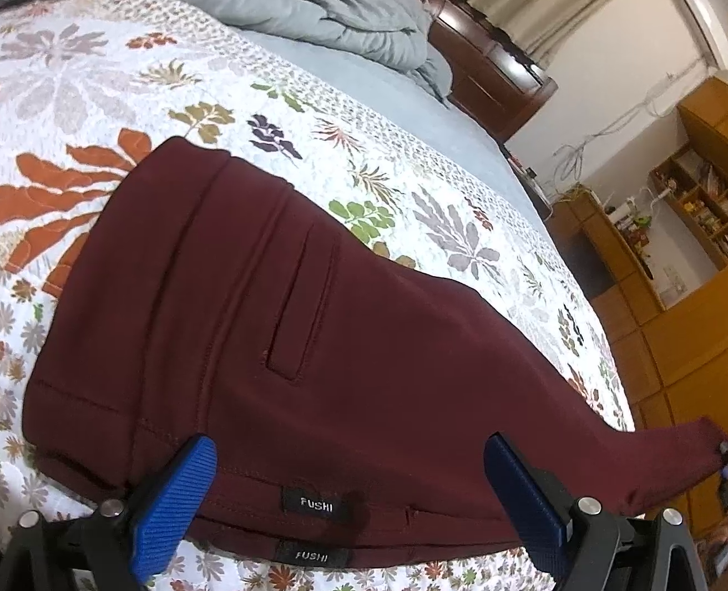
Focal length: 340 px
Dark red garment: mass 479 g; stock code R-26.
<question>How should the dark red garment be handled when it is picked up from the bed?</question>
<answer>Grip the fabric gently through its layers and lift it slowly so that it does not snag or drag the bedding.</answer>
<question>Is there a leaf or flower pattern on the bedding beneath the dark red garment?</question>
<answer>Yes, the bedding beneath the garment has a leaf and flower pattern.</answer>
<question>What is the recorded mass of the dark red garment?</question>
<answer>479 g</answer>
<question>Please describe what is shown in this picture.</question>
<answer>A dark red garment lies on a bed with patterned bedding, with gripper fingers at the lower edge and wooden furniture in the background.</answer>
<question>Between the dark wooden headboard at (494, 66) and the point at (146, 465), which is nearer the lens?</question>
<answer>The point at (146, 465) is in front.</answer>
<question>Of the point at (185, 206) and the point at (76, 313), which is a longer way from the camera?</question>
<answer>It would be the point at (185, 206).</answer>
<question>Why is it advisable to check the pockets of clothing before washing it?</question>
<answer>Items left in pockets, such as tissues or coins, can damage the clothing or the washing machine.</answer>
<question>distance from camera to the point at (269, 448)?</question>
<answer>4.8 inches, roughly.</answer>
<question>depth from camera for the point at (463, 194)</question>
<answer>Maybe 22.7 inches.</answer>
